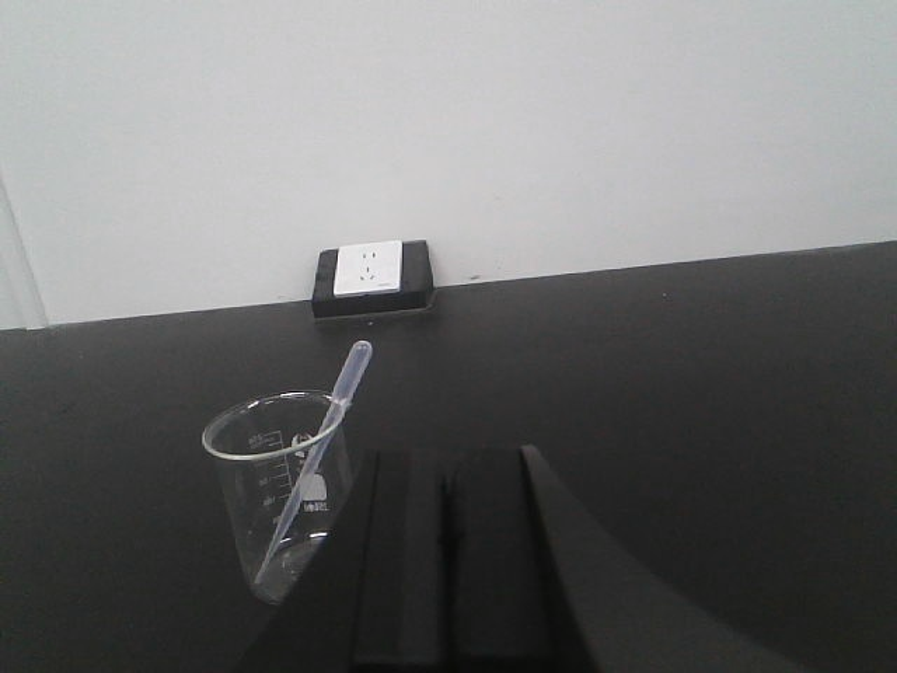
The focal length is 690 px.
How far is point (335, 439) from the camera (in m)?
0.366
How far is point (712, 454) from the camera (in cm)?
45.1
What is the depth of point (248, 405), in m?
0.404
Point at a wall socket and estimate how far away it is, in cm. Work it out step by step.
Pixel: (369, 267)
Edge pixels: (335, 269), (401, 269)
Span in pixels = 401 - 335 = 66 px
True span ≈ 8.6 cm
Depth = focal length · true span / span in pixels = 690 · 8.6 / 66 = 89.9 cm
